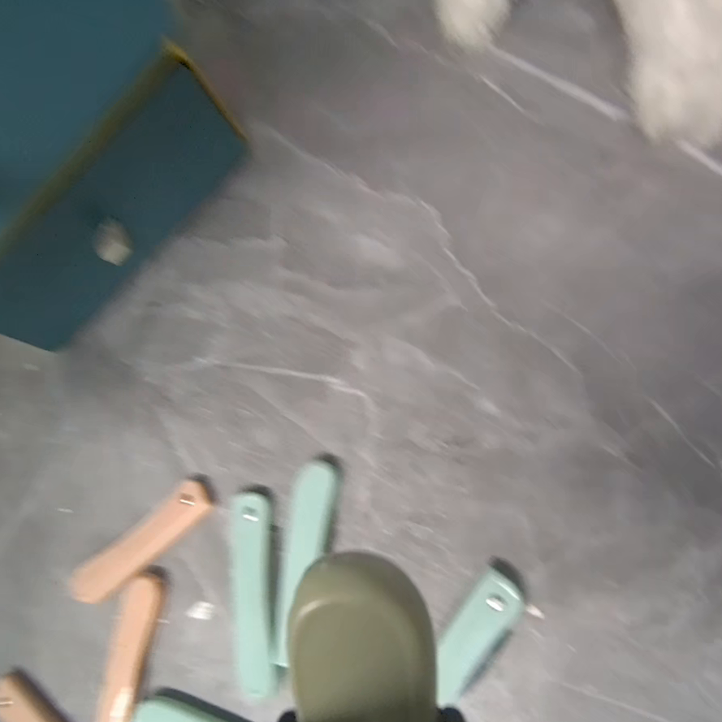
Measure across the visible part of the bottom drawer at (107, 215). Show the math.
Physical size ≈ 18.2 cm
Edge pixels: (1, 333), (213, 99)
Apparent size = √((213 − 1)² + (333 − 99)²) = 316 px
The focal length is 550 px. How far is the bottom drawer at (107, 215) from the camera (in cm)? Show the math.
Distance from the camera = focal length × physical size / apparent size = 550 × 18.2 / 316 = 31.7 cm
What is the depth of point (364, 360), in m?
0.295
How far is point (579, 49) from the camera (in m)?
0.288
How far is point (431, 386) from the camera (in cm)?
28.0
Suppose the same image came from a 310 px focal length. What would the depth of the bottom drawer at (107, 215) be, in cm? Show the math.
Distance from the camera = focal length × physical size / apparent size = 310 × 18.2 / 316 = 17.9 cm
